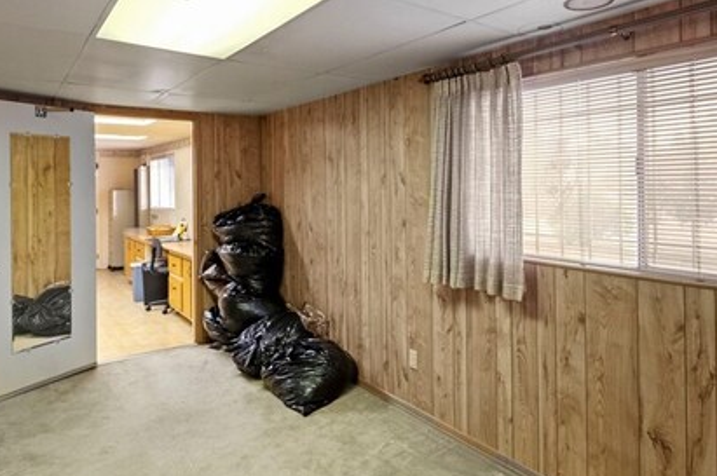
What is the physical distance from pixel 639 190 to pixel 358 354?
239 cm

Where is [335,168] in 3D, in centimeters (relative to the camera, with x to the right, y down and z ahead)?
(-17, -56, 389)

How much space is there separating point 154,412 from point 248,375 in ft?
2.35

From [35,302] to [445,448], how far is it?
316 cm

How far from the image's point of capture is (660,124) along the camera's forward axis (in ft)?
6.20

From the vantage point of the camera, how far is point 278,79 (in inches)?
127

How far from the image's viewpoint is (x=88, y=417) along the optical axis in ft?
11.2

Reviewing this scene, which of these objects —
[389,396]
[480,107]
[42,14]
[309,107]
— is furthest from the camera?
[309,107]

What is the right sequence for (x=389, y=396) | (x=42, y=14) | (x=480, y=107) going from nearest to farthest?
1. (x=42, y=14)
2. (x=480, y=107)
3. (x=389, y=396)

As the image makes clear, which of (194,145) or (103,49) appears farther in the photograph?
(194,145)

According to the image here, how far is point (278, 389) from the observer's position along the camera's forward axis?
3.55 meters

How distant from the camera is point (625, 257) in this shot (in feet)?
6.80

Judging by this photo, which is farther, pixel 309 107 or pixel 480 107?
pixel 309 107

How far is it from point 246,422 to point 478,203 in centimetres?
198

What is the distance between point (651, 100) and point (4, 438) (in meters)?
3.88

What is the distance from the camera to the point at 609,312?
2.12 meters

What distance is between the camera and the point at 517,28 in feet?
7.08

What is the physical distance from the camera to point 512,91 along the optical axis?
7.63 feet

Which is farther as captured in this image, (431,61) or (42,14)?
(431,61)

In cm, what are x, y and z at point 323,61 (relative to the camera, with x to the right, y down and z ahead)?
(-19, -99, 275)

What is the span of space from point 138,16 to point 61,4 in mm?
456

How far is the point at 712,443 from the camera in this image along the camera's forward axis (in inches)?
72.5

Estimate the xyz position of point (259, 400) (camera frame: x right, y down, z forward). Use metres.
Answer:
(-0.66, 1.09, 3.57)
